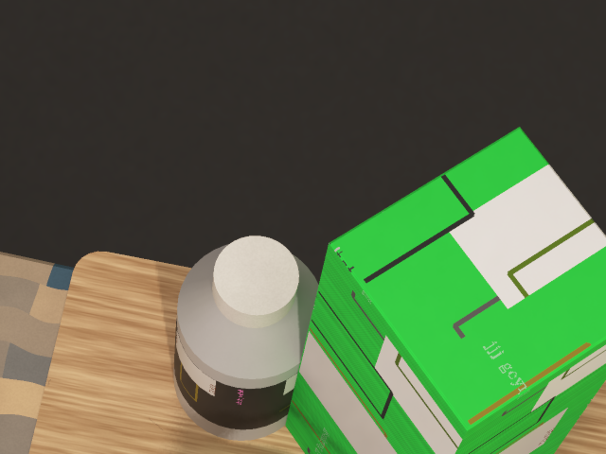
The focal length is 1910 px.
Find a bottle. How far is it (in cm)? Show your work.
Pixel: (241, 337)
Opposite edges: (176, 321), (302, 351)
Apparent size = sqrt((302 - 176)**2 + (351 - 321)**2) = 130 px
True size ~ 4.7 cm
Distance = focal length * true size / apparent size = 1910 * 4.7 / 130 = 69.1 cm
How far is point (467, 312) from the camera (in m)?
0.582
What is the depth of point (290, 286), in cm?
66.7
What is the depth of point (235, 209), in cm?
152.8
